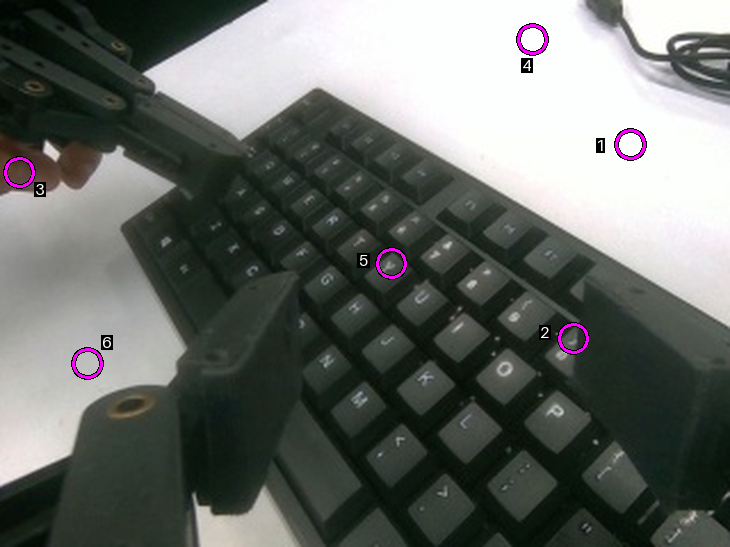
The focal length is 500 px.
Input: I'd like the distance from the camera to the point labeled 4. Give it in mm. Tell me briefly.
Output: 280 millimetres.
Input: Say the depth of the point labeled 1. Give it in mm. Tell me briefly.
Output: Its depth is about 210 millimetres.
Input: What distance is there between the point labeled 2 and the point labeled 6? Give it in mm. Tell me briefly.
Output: Straight line: 200 millimetres.
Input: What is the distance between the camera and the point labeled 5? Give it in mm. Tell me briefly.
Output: Close to 179 millimetres.
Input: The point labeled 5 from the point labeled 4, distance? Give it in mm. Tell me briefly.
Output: Straight line: 188 millimetres.
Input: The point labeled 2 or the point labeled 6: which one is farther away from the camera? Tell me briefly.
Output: It's the point labeled 6.
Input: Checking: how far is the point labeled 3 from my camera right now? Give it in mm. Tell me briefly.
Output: About 194 millimetres.
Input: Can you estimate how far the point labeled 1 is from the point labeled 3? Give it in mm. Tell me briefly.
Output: 248 millimetres or so.
